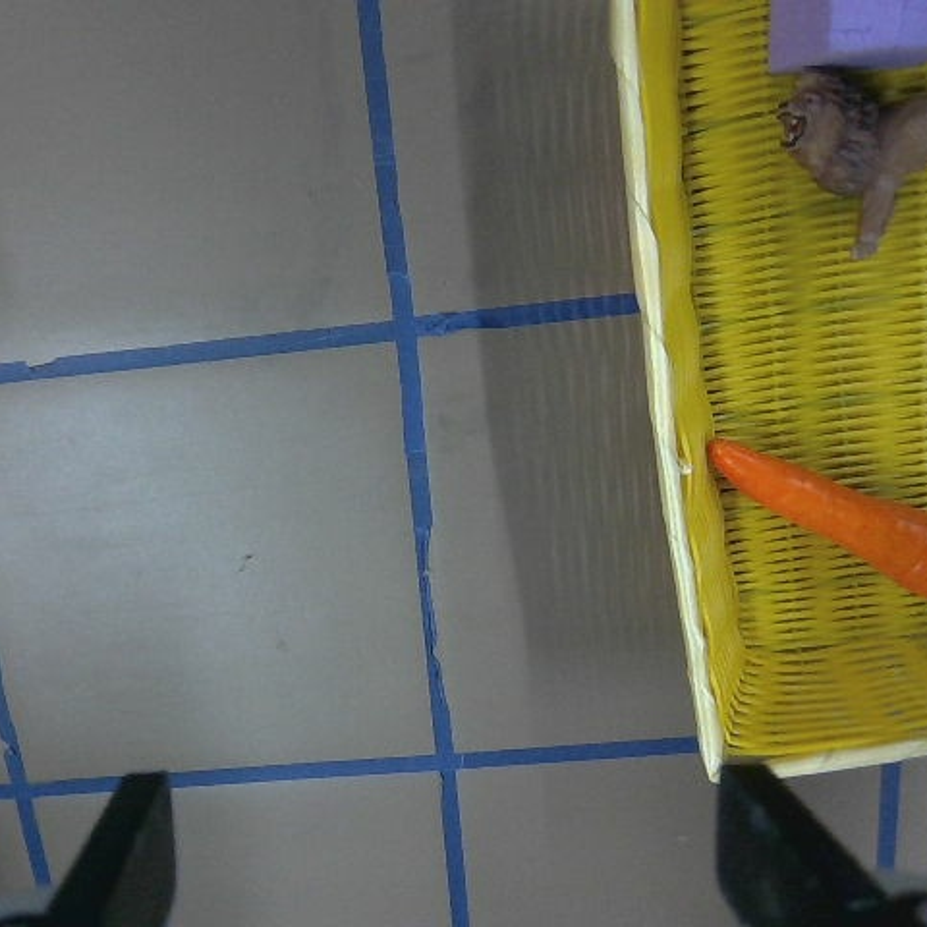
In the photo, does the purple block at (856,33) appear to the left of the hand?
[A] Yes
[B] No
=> [B]
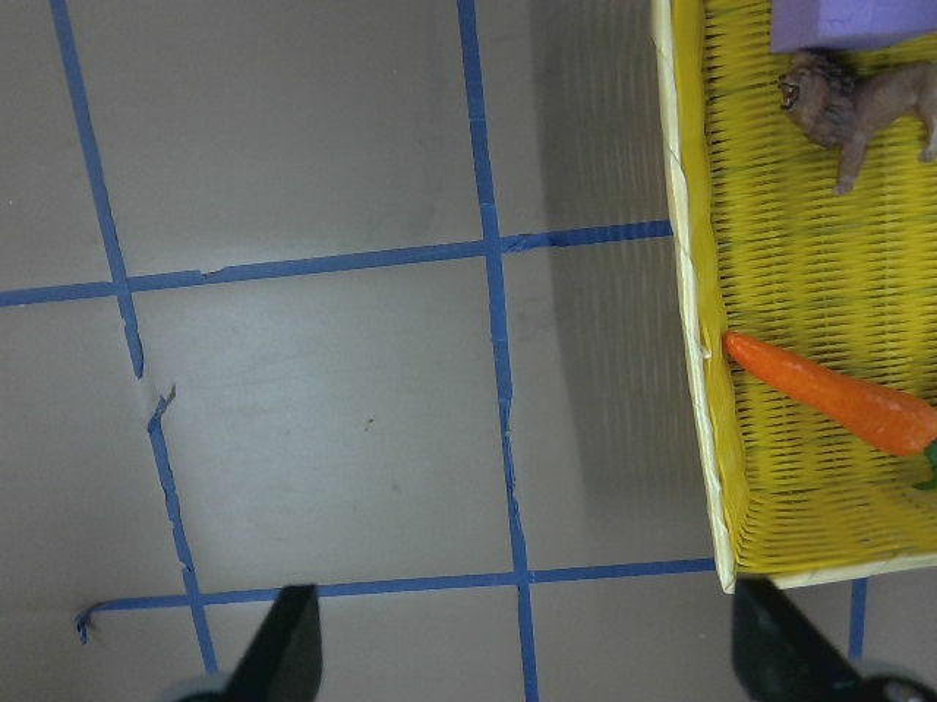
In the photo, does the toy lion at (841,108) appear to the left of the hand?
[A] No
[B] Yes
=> [A]
